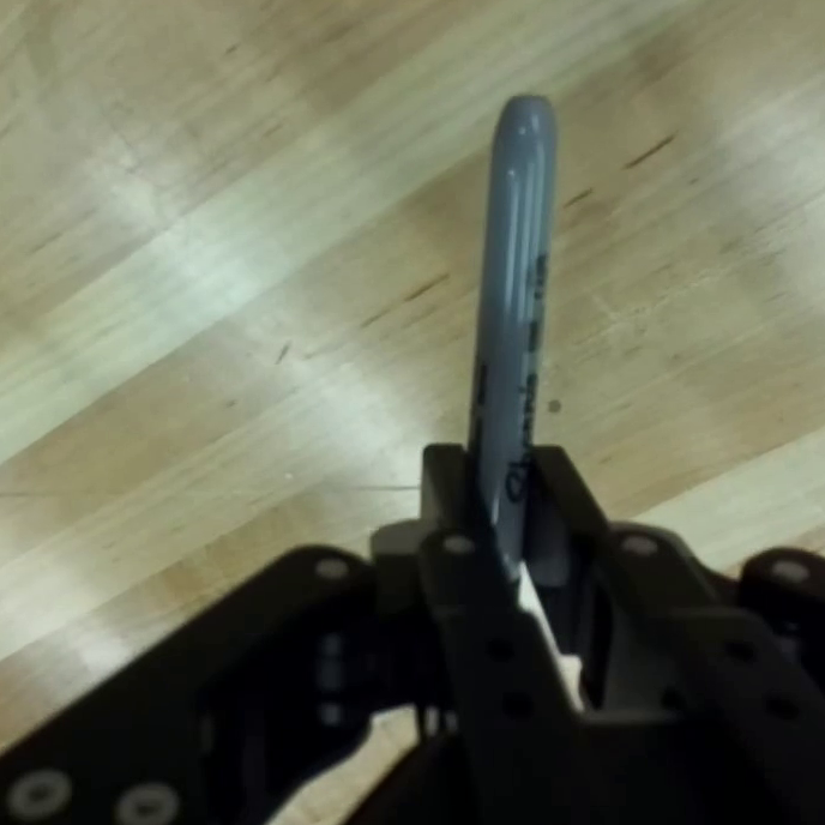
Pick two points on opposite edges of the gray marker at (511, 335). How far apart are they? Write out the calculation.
Actual size ≈ 1.1 cm
Endpoints: (478, 333), (541, 338)
Size in the image = √((541 − 478)² + (338 − 333)²) = 63 px
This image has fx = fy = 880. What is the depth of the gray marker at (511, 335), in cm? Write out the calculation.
Depth = focal length × actual size / size in the image = 880 × 1.1 / 63 = 15.4 cm
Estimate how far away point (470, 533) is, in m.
0.130
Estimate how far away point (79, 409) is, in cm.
23.4
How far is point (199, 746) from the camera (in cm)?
8.9
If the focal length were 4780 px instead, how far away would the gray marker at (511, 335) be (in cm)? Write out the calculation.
Depth = focal length × actual size / size in the image = 4780 × 1.1 / 63 = 83.5 cm
